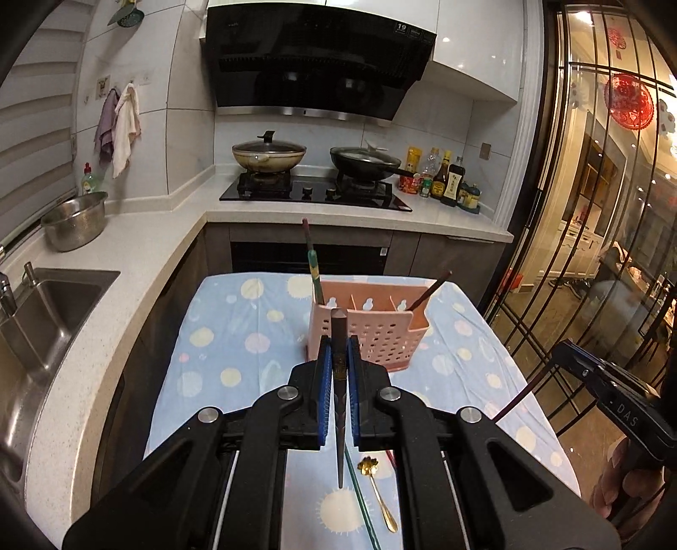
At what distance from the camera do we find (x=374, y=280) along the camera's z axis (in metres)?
0.623

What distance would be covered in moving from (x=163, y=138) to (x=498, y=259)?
150.4 centimetres

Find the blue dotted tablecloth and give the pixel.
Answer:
[236,338]

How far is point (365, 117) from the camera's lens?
45.11 inches

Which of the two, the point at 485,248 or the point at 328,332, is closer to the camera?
the point at 328,332

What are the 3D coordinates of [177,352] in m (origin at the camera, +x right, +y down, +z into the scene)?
(-0.284, 0.136, 0.379)

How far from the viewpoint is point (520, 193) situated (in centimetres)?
98.7

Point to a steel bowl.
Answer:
[75,220]

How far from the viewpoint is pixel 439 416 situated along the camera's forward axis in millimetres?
68

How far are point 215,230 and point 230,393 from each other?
0.643m

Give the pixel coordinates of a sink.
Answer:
[42,313]

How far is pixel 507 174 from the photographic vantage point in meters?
1.025

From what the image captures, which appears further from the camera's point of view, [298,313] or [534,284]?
[534,284]

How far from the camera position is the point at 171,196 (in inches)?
28.78

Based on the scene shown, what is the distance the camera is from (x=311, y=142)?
1.238 metres

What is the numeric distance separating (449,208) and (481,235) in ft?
0.884

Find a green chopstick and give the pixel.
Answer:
[359,499]

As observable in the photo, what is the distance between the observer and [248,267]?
0.941 m

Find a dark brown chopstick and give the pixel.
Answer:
[339,380]

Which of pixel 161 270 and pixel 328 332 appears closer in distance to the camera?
pixel 328 332

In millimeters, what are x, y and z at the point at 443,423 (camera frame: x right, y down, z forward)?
(31, 44, 64)

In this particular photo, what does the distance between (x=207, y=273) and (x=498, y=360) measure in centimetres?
96.0

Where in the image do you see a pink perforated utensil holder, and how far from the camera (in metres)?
(368,334), 0.365 metres
